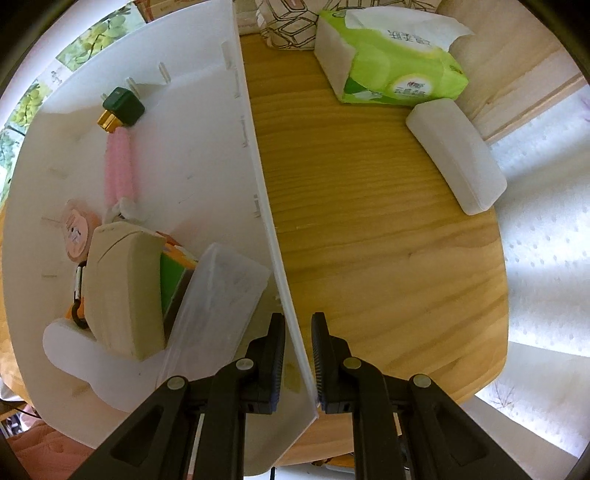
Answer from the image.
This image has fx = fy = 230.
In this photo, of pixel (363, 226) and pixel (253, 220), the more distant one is pixel (363, 226).
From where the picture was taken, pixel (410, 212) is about 19.1cm away.
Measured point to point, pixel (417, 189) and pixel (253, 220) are 15.8cm apart.
